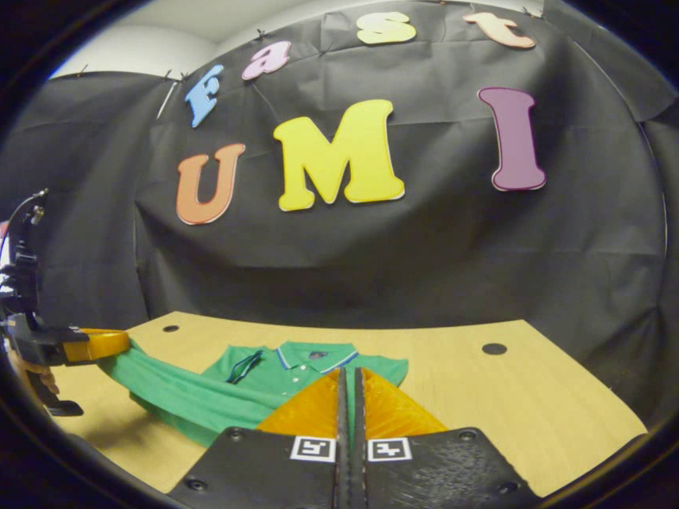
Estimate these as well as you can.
Pick the nearer of the spot at (219, 121) and the spot at (316, 343).
the spot at (316, 343)
Distance, the spot at (150, 200) to the spot at (218, 157), in cm? No need to be exact.
37 cm
Using depth, how far is the spot at (333, 332) from the spot at (467, 404), in cm? No need to be exact.
39 cm
Is the spot at (218, 157) set back farther from the camera than the spot at (343, 103)?
yes
Please tell me the depth of the spot at (150, 200) as seen from the camera. Give it in cm. No need to be exact.
79 cm
Which is at a greater distance from the camera, the spot at (467, 404) or the spot at (333, 332)?
the spot at (333, 332)
